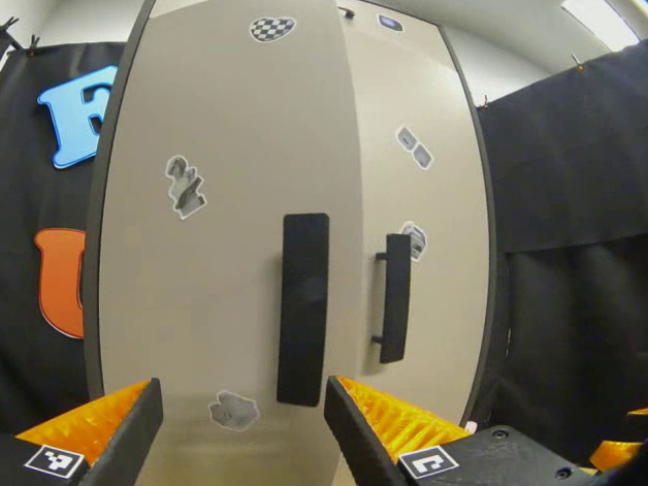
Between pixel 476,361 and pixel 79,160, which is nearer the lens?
pixel 476,361

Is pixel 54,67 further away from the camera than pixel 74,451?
yes

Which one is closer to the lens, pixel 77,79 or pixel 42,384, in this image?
pixel 42,384

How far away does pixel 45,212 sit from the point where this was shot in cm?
62.0

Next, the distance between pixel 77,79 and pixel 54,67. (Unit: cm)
13.1

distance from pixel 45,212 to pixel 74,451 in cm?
86.1

